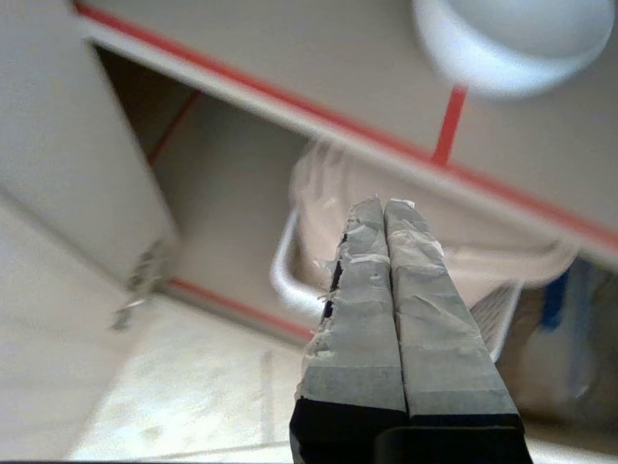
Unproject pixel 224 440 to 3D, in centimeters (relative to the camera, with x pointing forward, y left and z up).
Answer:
(64.4, 12.2, -30.7)

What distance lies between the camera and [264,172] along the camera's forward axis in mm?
696

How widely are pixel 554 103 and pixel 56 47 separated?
31.3cm

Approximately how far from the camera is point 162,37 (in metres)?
0.26

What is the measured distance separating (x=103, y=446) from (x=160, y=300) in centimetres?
22.7

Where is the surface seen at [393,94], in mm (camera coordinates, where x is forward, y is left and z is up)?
(269, -53, 85)

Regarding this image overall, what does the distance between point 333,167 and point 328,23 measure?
0.373ft

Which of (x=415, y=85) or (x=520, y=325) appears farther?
(x=520, y=325)

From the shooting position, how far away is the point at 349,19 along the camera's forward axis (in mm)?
279

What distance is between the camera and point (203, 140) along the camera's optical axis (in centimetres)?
69.9

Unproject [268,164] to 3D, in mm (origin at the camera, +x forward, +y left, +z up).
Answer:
(704, 62, 108)

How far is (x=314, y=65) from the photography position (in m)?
0.27

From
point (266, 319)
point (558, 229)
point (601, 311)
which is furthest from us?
point (266, 319)

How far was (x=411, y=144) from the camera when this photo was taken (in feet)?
0.86

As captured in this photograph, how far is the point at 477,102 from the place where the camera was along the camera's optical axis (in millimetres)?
277

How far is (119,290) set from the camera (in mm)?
501

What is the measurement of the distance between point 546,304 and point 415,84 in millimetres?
357

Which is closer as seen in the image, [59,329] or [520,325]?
[59,329]

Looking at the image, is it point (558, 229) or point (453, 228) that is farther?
point (453, 228)

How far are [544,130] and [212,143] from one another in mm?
525

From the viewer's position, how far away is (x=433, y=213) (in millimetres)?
351

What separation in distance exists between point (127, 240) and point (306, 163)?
0.22 m

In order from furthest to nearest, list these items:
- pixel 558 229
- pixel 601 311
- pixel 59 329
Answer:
pixel 601 311 > pixel 59 329 > pixel 558 229
